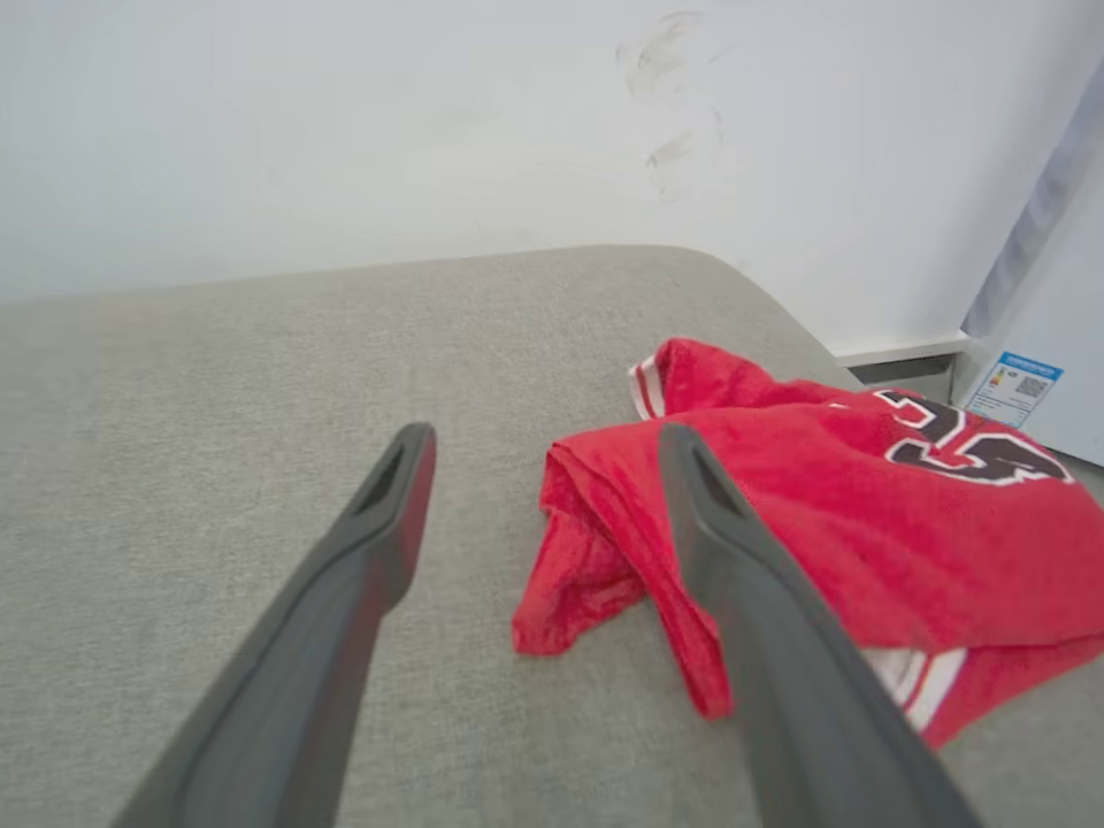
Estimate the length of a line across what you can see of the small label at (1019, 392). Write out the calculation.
Actual size ≈ 8.0 cm
Opposite edges: (990, 370), (1036, 405)
Apparent size = √((1036 − 990)² + (405 − 370)²) = 58 px
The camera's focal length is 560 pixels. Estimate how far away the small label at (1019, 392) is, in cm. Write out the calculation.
Distance = focal length × actual size ÷ apparent size = 560 × 8.0 ÷ 58 = 77.2 cm
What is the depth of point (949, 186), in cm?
67.6
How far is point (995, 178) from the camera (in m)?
0.681
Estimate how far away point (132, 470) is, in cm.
24.8
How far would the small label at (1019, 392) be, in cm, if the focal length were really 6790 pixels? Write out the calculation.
Distance = focal length × actual size ÷ apparent size = 6790 × 8.0 ÷ 58 = 936.6 cm
